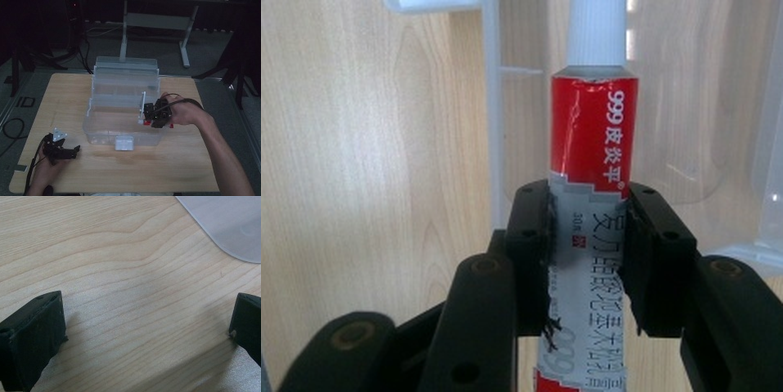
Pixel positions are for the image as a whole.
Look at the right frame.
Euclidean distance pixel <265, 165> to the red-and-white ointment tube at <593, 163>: 23 cm
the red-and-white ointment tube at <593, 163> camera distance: 9 cm
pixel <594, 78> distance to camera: 8 cm
